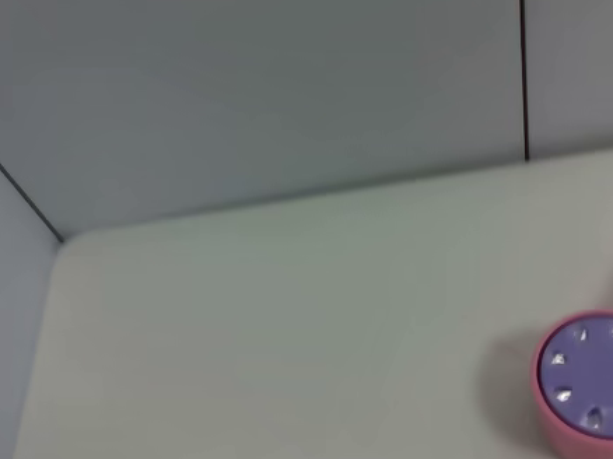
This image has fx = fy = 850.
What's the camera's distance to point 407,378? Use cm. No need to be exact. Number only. 60
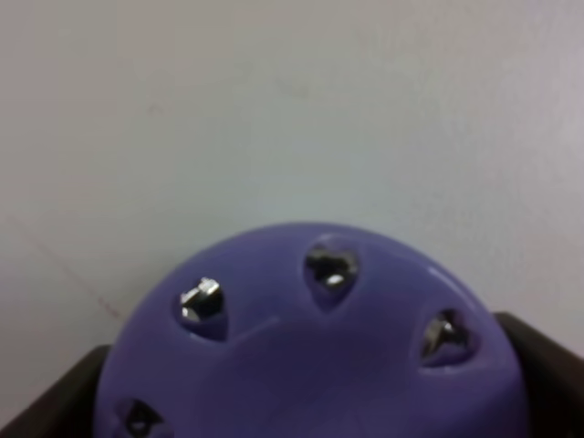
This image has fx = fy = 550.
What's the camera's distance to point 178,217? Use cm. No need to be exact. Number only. 14
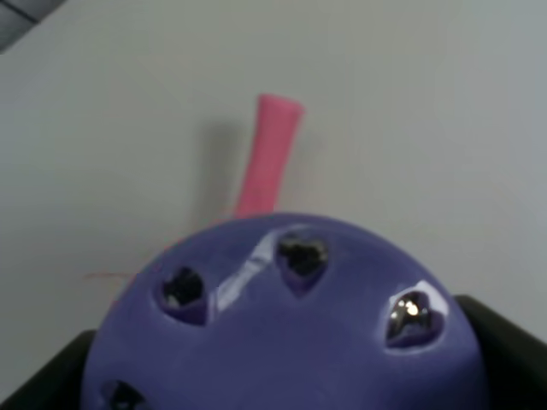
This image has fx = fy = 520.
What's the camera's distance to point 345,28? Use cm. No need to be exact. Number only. 30
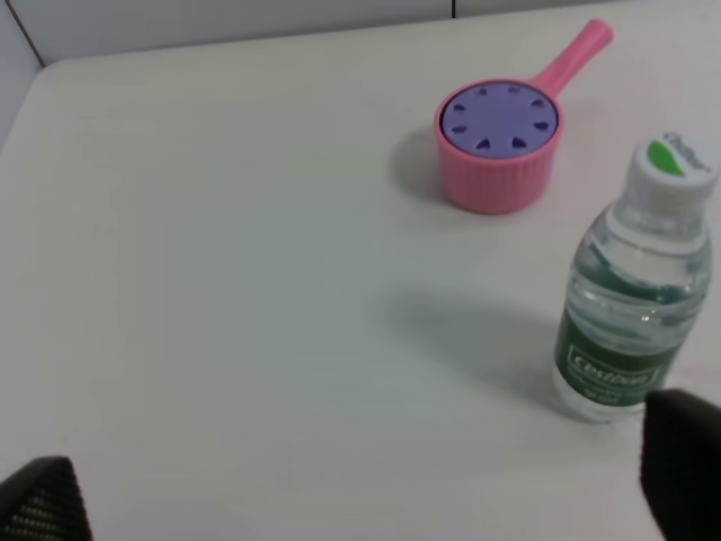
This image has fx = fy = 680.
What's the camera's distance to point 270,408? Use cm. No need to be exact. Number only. 41
